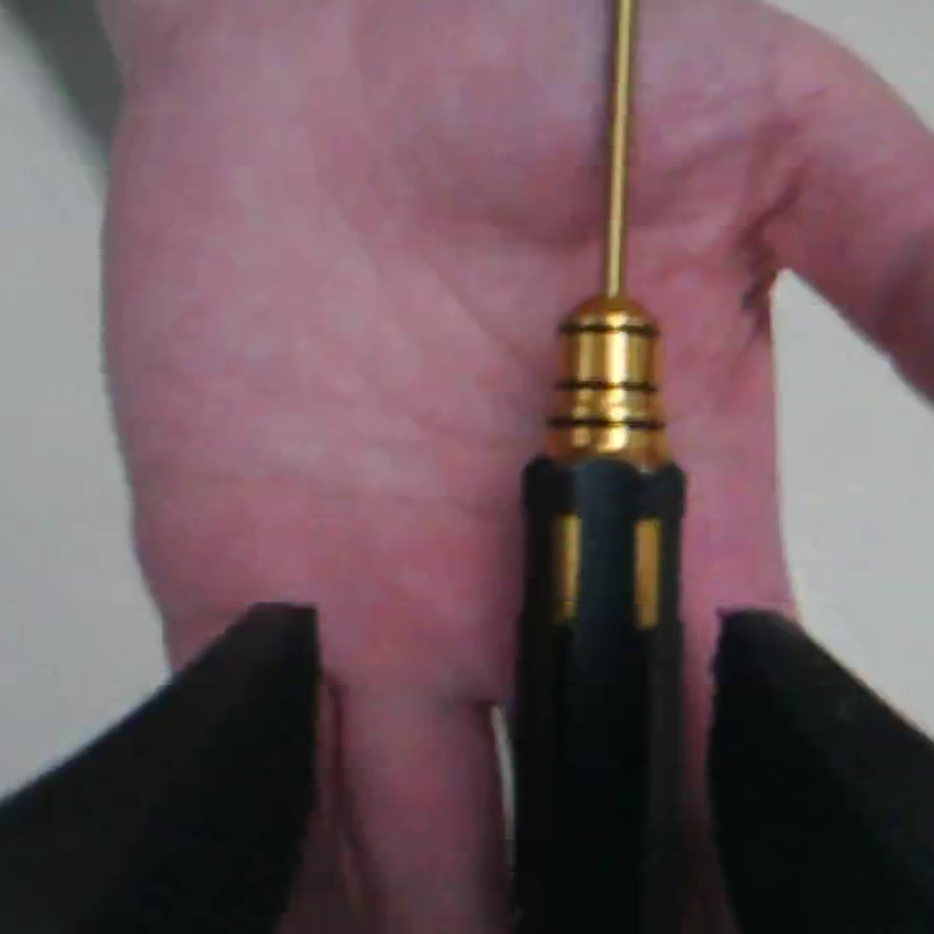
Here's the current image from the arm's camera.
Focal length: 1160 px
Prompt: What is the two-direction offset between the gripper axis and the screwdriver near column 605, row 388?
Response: 0.9 cm right; 3.1 cm up

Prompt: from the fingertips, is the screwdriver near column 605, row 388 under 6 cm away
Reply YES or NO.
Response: YES

